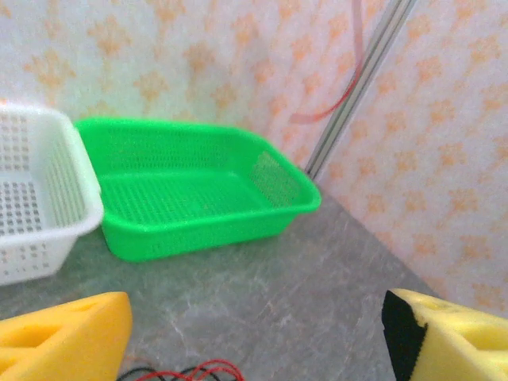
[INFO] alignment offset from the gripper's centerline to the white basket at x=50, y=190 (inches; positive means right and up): (-11.2, -4.5)
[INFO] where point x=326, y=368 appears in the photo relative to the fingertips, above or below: below
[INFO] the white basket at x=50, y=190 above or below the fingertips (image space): above
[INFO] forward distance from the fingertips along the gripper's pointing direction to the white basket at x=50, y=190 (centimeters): 31.5
